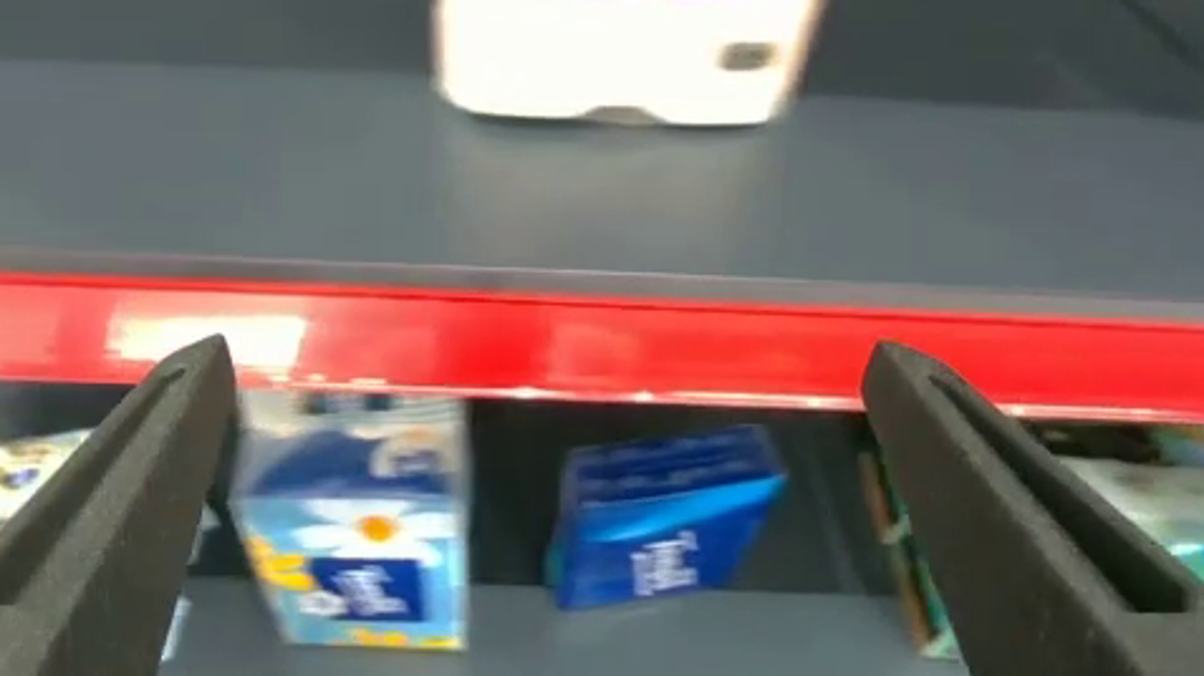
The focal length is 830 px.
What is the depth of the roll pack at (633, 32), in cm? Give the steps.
True span ~ 16.4 cm
Opposite edges: (432, 32), (814, 32)
Span in pixels = 814 - 432 = 382 px
Depth = focal length * true span / span in pixels = 830 * 16.4 / 382 = 35.6 cm
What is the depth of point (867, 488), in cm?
76.5
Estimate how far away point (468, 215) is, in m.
0.332
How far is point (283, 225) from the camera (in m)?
0.324
